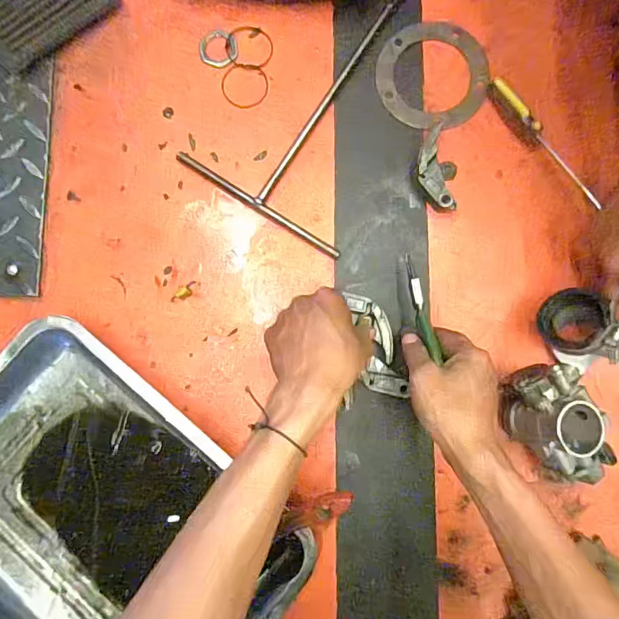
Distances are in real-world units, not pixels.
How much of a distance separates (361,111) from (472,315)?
0.809ft

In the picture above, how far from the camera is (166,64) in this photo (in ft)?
1.590

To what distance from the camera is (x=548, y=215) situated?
0.458 metres

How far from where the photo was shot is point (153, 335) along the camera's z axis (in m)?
0.448

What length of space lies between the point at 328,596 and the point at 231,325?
283mm

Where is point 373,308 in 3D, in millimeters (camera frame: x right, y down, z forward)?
(62, -1, 426)

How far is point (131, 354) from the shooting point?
0.445 m

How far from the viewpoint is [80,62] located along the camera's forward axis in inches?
19.11

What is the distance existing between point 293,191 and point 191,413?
0.251 m

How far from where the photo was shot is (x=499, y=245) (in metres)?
0.460

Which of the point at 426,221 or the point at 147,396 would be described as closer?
the point at 147,396

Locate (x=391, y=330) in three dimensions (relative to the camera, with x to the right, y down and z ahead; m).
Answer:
(0.080, 0.021, 0.430)

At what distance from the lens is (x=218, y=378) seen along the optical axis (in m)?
0.447

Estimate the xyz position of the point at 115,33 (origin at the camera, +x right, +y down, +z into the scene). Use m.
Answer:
(-0.217, -0.308, 0.490)

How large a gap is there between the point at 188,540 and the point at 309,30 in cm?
50.6

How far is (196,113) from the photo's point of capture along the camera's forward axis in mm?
479

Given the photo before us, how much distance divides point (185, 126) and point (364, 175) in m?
0.201

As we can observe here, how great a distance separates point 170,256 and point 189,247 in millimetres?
22

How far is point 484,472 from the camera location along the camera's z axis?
296 millimetres

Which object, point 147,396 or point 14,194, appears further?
point 14,194

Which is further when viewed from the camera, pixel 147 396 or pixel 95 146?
pixel 95 146
